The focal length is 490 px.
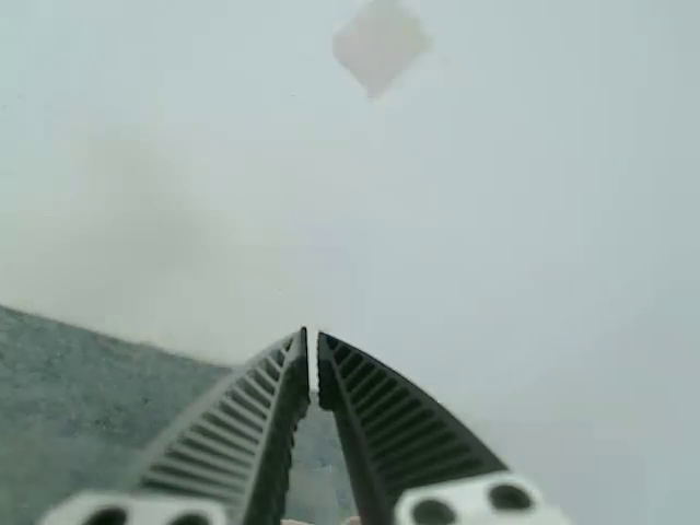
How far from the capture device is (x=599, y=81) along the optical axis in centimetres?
42.0

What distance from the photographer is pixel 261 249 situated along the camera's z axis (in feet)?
1.534

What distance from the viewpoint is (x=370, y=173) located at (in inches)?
17.28

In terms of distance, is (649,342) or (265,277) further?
(649,342)

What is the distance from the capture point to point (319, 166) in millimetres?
421

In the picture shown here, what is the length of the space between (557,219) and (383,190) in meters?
0.215

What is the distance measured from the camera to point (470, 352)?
69.6cm

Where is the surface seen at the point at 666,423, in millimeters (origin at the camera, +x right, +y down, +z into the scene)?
(377, 190, 586)

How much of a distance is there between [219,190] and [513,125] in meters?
0.263

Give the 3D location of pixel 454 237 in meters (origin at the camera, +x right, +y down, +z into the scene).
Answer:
(0.113, -0.027, 0.525)

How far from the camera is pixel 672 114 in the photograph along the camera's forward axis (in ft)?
1.524

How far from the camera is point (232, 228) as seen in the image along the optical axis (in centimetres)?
44.1

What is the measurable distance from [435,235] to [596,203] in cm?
18.4

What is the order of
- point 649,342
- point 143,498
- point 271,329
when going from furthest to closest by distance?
point 649,342 > point 271,329 > point 143,498

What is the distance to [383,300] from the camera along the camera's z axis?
56.7 centimetres

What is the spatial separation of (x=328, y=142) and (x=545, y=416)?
1.694 feet

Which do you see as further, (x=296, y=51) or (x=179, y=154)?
(x=179, y=154)

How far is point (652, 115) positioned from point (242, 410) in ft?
1.646

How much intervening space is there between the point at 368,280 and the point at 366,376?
427mm

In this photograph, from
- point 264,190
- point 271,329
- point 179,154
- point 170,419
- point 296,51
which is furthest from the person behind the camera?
point 271,329

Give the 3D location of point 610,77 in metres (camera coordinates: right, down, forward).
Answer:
(0.222, -0.157, 0.419)

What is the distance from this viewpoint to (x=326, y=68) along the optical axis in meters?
0.364

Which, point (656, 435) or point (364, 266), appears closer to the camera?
point (364, 266)
